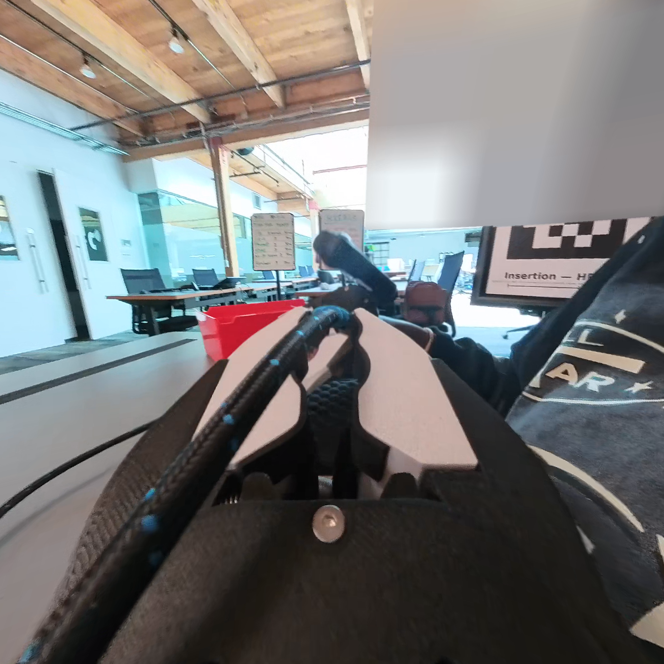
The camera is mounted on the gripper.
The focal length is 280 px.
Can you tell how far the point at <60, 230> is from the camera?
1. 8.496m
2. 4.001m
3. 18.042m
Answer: 2. 4.001m
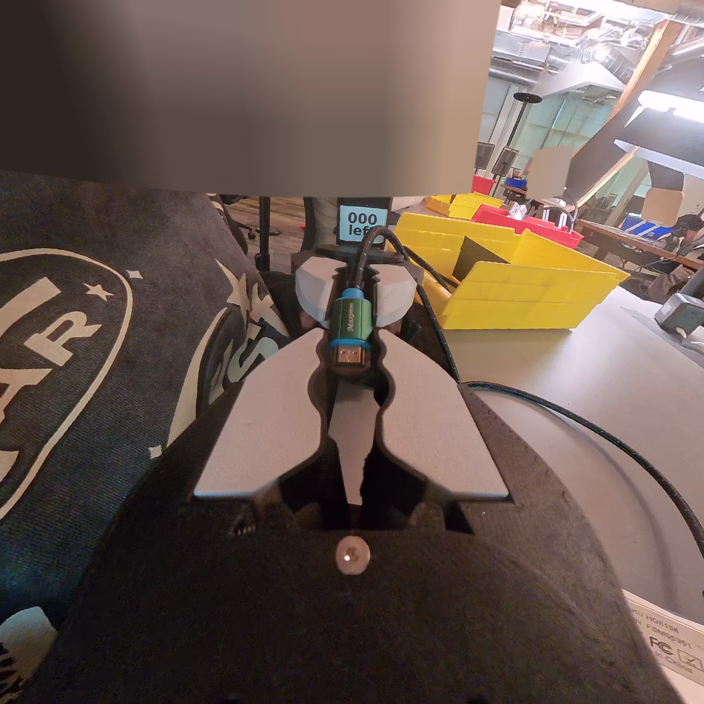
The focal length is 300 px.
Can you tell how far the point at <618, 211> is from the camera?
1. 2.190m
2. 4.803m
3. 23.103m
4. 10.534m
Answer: 2. 4.803m
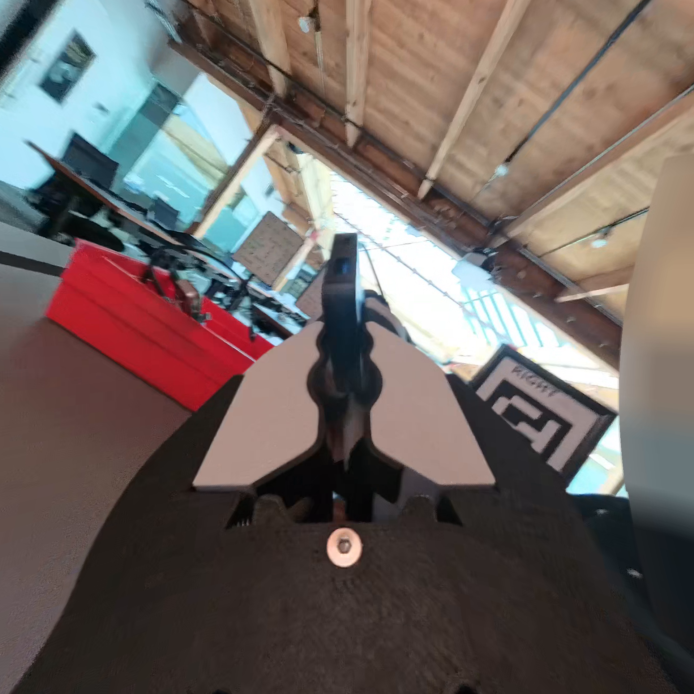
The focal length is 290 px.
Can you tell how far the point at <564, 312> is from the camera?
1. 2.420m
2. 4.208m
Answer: 2. 4.208m
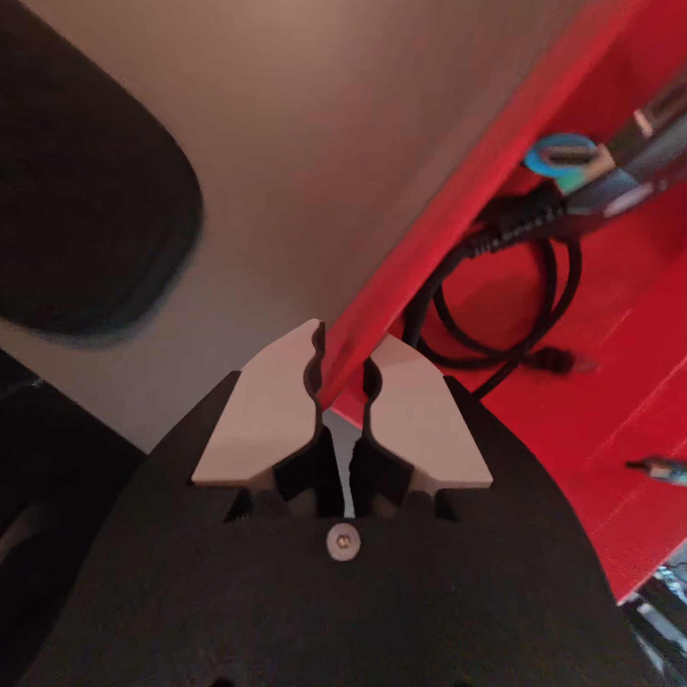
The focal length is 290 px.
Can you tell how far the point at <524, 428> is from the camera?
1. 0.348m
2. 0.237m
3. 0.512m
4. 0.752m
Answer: 2. 0.237m
